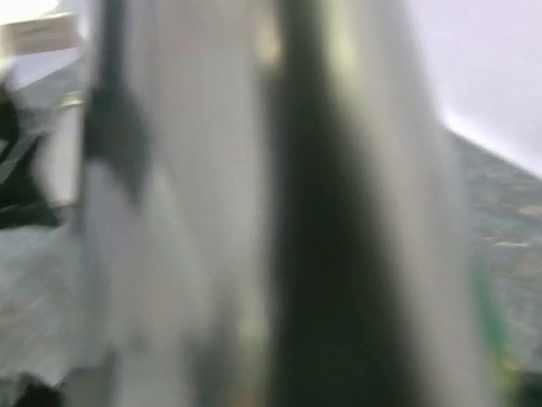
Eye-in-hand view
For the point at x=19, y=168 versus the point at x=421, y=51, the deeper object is the point at x=421, y=51.
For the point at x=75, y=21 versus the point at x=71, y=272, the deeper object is the point at x=71, y=272.
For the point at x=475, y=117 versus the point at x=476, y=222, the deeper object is the point at x=475, y=117.
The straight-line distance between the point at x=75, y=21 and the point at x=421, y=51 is 47 cm.
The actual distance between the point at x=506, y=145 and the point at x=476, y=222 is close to 14 cm.
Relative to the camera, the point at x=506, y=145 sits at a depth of 62 cm.
